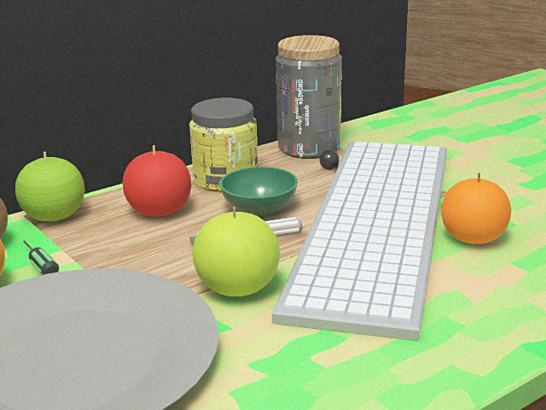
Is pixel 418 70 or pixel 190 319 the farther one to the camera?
pixel 418 70

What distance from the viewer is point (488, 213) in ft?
2.664

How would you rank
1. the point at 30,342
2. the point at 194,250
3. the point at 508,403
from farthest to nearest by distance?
the point at 194,250 → the point at 30,342 → the point at 508,403

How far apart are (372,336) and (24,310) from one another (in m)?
0.315

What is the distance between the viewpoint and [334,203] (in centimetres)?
91.0

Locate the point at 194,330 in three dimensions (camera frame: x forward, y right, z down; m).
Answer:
(0.692, -0.067, 0.108)

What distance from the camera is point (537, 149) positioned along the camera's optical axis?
1091 millimetres

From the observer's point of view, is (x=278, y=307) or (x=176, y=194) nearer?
(x=278, y=307)

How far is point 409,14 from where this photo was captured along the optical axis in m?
3.427

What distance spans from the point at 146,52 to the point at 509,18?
2245mm

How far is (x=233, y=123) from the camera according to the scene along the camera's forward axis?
37.29 inches

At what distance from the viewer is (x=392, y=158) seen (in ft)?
3.398

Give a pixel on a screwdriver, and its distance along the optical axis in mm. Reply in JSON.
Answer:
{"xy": [42, 260], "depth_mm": 806}

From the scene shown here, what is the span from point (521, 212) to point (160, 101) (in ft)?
2.347

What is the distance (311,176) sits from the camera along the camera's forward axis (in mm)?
1023

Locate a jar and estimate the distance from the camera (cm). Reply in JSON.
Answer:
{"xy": [308, 96], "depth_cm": 103.3}

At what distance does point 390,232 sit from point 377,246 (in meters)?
0.034

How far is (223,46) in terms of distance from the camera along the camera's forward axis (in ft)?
4.765

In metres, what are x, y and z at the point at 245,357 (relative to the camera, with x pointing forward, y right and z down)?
(0.680, -0.023, 0.128)
